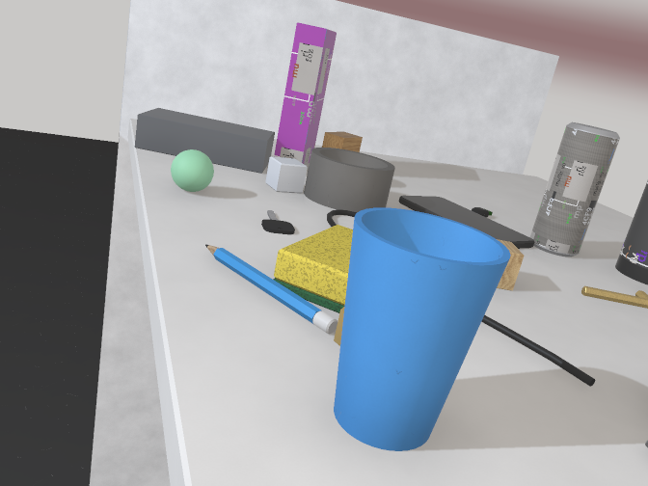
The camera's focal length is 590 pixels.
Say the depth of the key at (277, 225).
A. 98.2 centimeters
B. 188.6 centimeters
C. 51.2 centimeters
C
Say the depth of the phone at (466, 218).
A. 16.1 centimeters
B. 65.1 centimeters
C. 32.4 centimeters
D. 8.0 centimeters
B
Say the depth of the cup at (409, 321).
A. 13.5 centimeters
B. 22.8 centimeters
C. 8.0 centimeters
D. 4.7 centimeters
B
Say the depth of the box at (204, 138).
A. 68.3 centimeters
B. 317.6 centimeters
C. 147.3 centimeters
A
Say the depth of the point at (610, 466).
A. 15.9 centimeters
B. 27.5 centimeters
B
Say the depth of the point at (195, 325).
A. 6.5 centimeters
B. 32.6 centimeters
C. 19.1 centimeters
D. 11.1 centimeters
B
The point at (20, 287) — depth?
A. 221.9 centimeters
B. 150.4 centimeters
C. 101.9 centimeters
A
